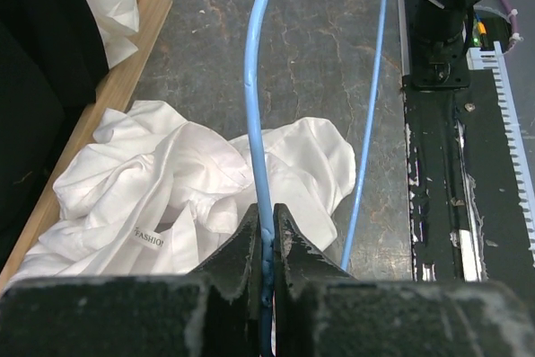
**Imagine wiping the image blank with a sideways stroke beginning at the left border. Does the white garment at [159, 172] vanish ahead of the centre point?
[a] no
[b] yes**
b

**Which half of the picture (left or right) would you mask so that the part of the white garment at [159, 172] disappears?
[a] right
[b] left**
b

